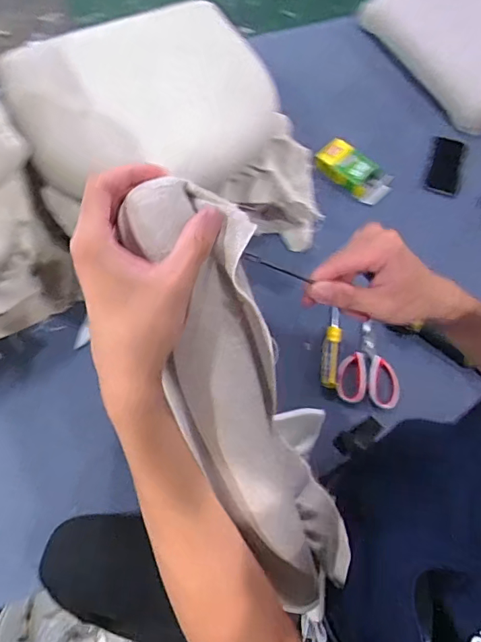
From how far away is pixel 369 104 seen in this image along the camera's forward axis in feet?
3.744

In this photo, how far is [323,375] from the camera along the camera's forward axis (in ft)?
2.605

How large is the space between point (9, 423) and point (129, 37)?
71.2cm

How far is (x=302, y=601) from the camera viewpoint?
39.6 cm

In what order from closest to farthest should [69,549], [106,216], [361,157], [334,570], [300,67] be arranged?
[106,216] < [334,570] < [69,549] < [361,157] < [300,67]

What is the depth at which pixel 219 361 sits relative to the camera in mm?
323

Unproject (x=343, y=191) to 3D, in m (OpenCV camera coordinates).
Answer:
(0.216, -0.271, 0.950)

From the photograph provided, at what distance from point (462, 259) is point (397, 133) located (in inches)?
15.51

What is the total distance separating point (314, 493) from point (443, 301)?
0.208 m

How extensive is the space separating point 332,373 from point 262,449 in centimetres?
47.8

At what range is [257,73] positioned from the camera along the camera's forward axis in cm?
85.5

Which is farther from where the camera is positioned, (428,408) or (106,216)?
(428,408)

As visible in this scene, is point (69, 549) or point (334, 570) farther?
point (69, 549)

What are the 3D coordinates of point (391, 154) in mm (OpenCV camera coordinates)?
(367, -405, 1107)

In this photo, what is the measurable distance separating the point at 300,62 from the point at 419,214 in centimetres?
49.5

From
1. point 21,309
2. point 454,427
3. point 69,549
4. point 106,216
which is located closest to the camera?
point 106,216

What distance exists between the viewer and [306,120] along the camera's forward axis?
44.48 inches

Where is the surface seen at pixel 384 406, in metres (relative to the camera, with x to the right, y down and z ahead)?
(0.249, 0.147, 0.784)

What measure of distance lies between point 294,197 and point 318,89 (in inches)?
18.05

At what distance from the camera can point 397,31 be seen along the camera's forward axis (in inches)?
49.81

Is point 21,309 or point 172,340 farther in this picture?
point 21,309

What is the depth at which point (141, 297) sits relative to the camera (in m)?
0.279

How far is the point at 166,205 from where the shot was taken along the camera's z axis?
0.991 feet
